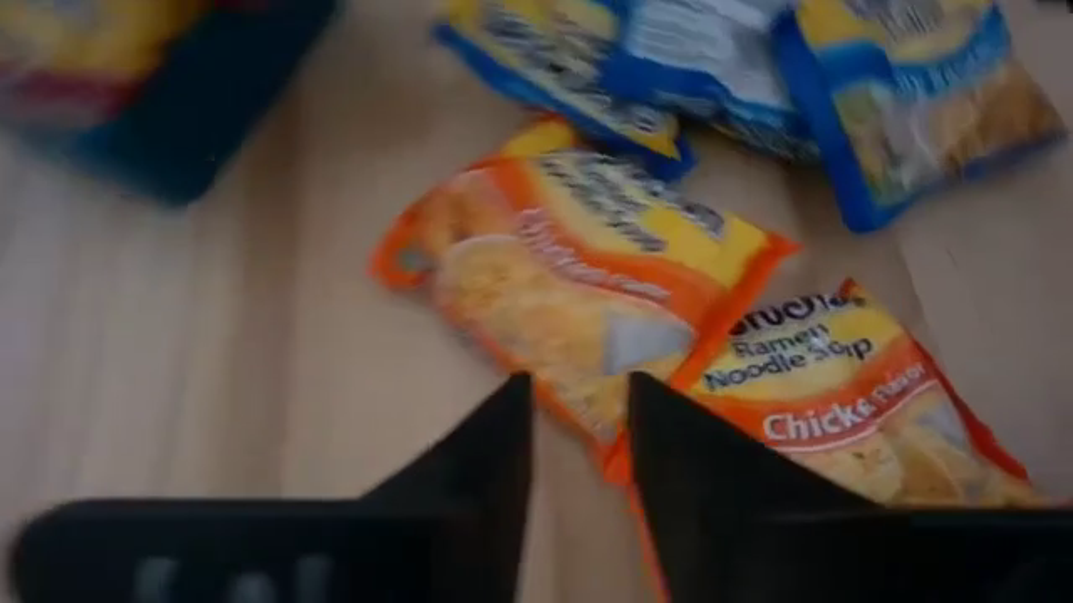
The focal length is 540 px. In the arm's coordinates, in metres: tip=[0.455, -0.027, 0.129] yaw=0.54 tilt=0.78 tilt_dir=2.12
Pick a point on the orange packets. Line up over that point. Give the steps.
Orange packets: at (585, 275)
Going straight down, the gripper lands at: (568, 484)
Gap right in the picture ≈ 0.008 m
Gap up in the picture ≈ 0.077 m
Picture right, in the arm's axes = (cos(yaw), sin(yaw)) = (cos(0.54), sin(0.54)) = (0.858, 0.514)
Picture up, in the arm's axes = (-sin(yaw), cos(yaw)) = (-0.514, 0.858)
Move = gap right × picture right + gap up × picture up = 0.008 × (0.858, 0.514) + 0.077 × (-0.514, 0.858) = (-0.033, 0.070) m
New position = tip + move = (0.455, -0.027) + (-0.033, 0.070) = (0.422, 0.043) m
Length of the move = √((-0.033)² + 0.070²) = 0.077 m
Lined up to begin with (within 0.02 m)? 0.077 ≥ 0.02, so no
